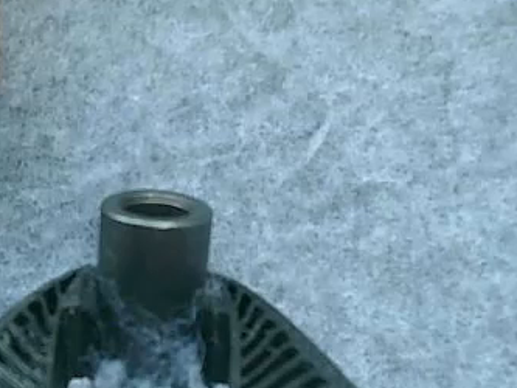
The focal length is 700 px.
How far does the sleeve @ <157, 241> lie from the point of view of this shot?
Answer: Approx. 107 millimeters
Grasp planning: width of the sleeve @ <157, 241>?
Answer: Approx. 18 millimeters
